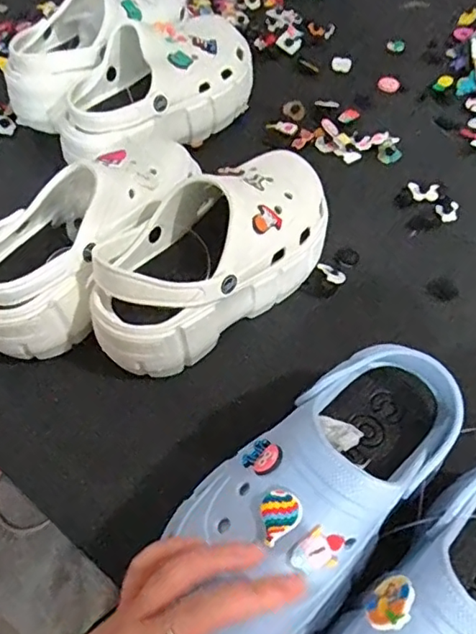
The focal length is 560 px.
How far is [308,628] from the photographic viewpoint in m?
0.31

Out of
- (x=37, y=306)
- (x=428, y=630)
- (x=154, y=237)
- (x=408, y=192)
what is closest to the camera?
(x=428, y=630)

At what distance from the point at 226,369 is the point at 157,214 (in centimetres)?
14.0

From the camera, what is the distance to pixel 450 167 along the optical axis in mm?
629

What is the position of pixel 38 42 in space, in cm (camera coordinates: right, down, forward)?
(-22.5, -31.0, 63.5)

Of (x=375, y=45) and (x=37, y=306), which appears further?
(x=375, y=45)

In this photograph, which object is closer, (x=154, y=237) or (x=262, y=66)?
(x=154, y=237)

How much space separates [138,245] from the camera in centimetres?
46.0

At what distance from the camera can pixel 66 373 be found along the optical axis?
1.541ft

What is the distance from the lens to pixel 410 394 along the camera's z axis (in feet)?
1.31

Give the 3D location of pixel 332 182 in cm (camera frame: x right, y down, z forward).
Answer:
(10.2, -14.5, 61.1)

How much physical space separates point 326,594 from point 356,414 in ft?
0.40

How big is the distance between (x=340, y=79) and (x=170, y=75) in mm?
258

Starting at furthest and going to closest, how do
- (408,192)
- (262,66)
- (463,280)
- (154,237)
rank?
(262,66) → (408,192) → (463,280) → (154,237)

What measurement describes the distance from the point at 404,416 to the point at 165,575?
196mm

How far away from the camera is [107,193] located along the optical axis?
1.461 ft

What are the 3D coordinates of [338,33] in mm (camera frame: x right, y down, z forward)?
(139, -395, 792)

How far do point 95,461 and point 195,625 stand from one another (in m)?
0.19

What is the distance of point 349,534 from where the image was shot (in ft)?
0.98

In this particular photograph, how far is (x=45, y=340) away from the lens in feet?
1.46

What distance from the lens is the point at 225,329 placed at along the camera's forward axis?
0.48 meters

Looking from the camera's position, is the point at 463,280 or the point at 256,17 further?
the point at 256,17

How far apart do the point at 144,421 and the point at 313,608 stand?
199 mm
